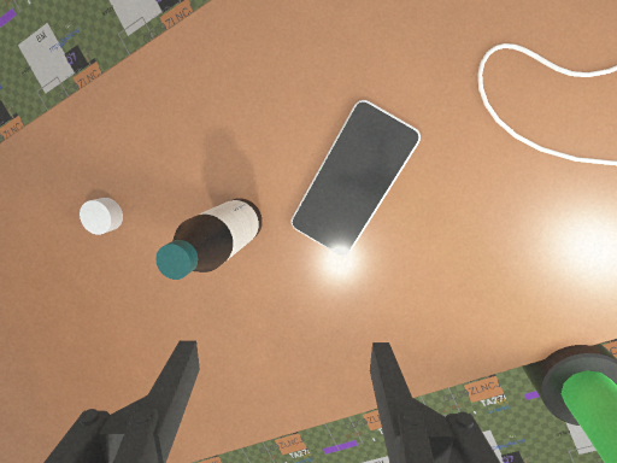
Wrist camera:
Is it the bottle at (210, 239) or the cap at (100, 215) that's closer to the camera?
The bottle.
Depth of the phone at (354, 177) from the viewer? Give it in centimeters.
Roughly 41.2 centimeters.
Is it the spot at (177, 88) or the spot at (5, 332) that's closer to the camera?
The spot at (177, 88).
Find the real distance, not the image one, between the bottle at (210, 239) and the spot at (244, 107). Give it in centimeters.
Roughly 17.0 centimeters.
